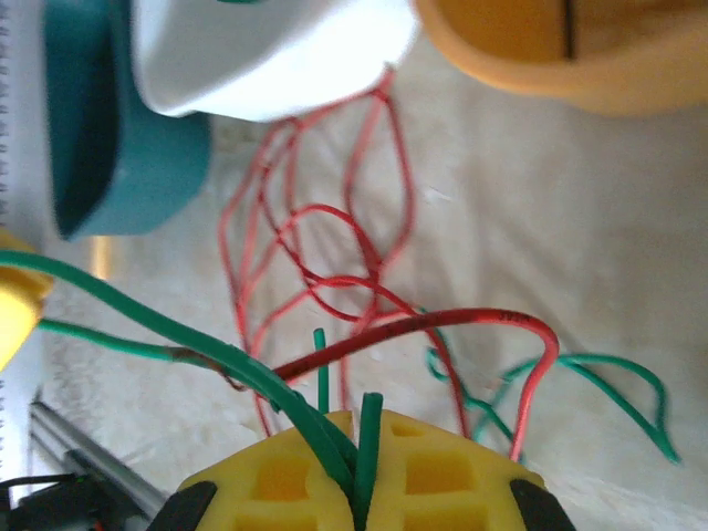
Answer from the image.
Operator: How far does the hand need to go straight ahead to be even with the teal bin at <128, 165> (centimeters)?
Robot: 18.6
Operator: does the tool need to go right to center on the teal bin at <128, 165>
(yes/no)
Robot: No.
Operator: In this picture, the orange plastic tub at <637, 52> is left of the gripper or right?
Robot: right
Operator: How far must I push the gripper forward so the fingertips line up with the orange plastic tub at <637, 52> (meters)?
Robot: 0.020
